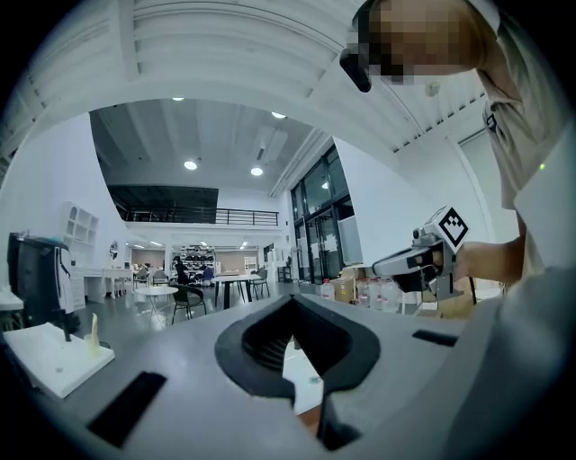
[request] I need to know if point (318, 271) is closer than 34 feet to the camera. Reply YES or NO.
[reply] YES
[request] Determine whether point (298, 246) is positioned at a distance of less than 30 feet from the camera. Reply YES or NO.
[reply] YES
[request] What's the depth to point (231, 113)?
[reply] 12.9 feet
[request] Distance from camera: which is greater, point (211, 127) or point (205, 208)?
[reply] point (205, 208)
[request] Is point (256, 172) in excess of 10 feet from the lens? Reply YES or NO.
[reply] YES
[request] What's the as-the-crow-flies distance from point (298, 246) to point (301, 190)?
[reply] 8.5 feet
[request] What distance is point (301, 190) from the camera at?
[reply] 19.8 feet
